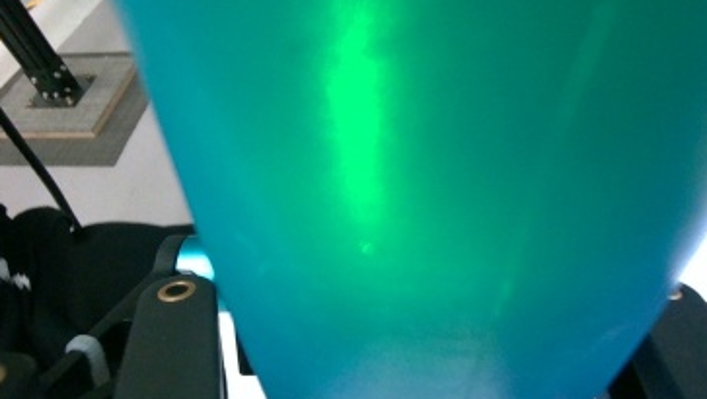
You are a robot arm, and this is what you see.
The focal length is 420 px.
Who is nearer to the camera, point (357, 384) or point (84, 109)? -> Point (357, 384) is closest.
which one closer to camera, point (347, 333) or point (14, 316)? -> Looks like point (347, 333).
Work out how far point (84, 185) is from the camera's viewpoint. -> It's about 1233 mm away.
